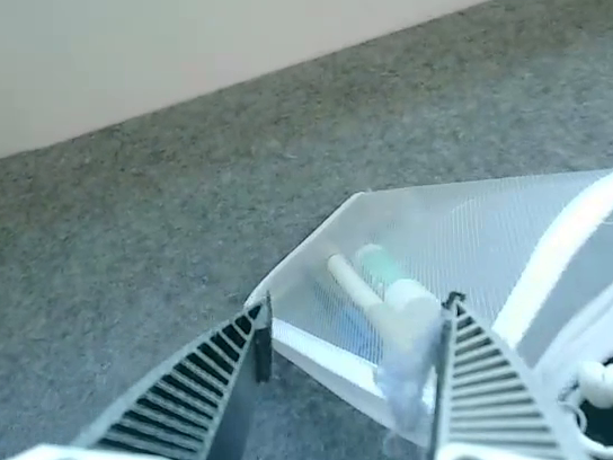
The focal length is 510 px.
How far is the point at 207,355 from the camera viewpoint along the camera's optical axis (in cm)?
11.2

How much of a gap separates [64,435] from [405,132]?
32.6cm

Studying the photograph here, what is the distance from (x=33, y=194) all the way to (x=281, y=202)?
216mm

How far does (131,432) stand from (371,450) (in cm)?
21.6

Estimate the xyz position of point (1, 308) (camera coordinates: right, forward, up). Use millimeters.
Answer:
(-218, 357, -56)

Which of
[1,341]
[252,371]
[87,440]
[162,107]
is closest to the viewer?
[87,440]

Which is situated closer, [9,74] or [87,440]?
[87,440]

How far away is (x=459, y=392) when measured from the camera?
94mm

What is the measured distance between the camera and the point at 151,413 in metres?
0.090

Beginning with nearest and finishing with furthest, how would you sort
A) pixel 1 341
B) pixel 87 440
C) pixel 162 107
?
pixel 87 440
pixel 1 341
pixel 162 107

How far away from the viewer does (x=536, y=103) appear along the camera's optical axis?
424mm

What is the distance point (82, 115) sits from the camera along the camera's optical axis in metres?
0.458

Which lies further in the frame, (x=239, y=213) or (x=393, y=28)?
(x=393, y=28)

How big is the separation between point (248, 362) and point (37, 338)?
11.18 inches

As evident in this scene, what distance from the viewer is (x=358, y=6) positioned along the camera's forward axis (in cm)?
48.0

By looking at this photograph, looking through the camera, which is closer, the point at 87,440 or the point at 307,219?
the point at 87,440

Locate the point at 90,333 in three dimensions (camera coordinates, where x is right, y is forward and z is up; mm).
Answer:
(-145, 336, -69)

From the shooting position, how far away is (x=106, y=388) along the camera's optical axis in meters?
0.311

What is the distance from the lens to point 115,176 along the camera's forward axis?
0.428m

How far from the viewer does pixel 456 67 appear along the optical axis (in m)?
0.467

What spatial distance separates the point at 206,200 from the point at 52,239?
0.124 metres

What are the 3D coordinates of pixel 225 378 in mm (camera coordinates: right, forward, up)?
(-16, 103, -30)

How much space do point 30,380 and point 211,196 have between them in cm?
17.8
